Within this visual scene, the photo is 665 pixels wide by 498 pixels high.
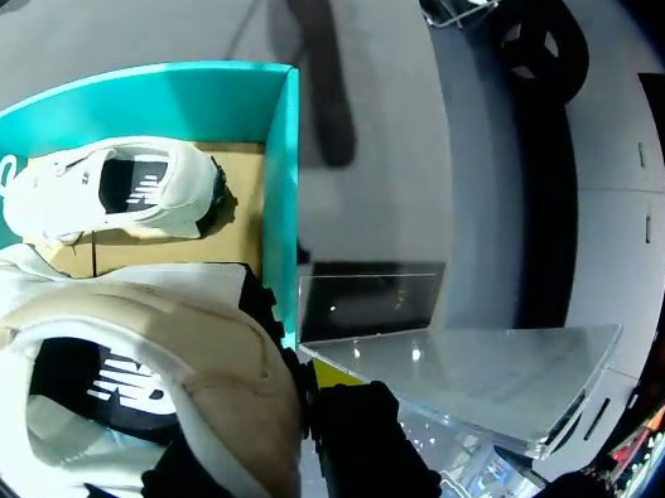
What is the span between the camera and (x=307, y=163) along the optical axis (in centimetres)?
31.1

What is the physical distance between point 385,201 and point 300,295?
16.6 cm

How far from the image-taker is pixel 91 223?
0.148 m

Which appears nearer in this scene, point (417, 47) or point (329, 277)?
point (329, 277)

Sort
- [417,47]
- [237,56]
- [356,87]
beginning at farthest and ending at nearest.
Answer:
[417,47] > [356,87] > [237,56]

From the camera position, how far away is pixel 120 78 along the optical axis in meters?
0.117

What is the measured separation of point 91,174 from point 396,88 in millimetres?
400

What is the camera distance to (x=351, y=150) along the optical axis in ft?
1.079

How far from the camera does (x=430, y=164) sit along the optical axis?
14.73 inches

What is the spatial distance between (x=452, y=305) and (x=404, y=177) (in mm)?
223

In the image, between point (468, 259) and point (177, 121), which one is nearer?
point (177, 121)

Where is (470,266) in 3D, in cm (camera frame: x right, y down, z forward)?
(23.9, 2.8, 41.8)

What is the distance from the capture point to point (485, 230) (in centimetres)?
42.7

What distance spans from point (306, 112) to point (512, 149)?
459 millimetres

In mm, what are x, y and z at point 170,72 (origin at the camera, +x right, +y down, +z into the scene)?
(-108, -128, 132)

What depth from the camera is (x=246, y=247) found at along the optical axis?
285 mm

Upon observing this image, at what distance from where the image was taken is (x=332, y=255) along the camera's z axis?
1.081 feet

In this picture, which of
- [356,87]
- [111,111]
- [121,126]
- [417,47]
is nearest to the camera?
[111,111]

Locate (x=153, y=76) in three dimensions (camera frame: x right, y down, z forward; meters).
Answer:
(-0.122, -0.128, 0.129)

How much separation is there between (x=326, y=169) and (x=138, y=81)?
9.19 inches

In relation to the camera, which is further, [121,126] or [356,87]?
[356,87]

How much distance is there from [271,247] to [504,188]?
1.546 ft

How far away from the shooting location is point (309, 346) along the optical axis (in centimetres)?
30.8
